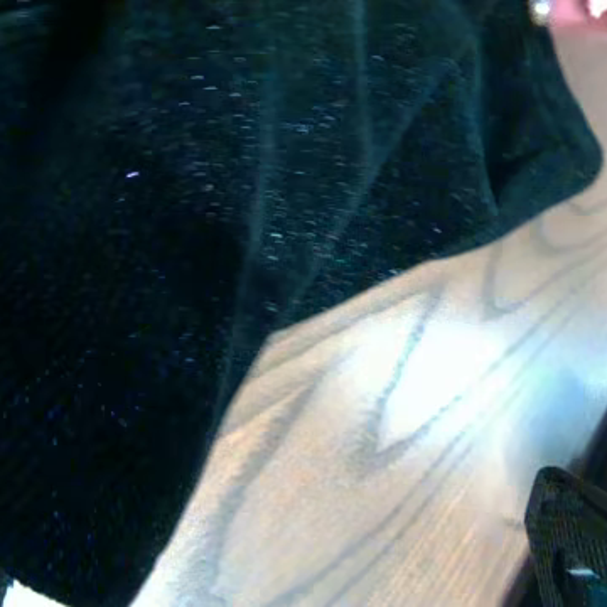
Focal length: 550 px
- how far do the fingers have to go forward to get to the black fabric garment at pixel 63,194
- Approximately 2.1 inches.
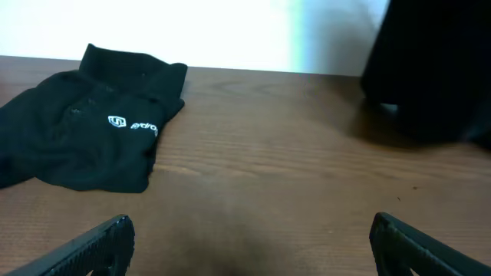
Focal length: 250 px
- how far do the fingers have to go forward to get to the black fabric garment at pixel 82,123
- Approximately 8.9 inches.
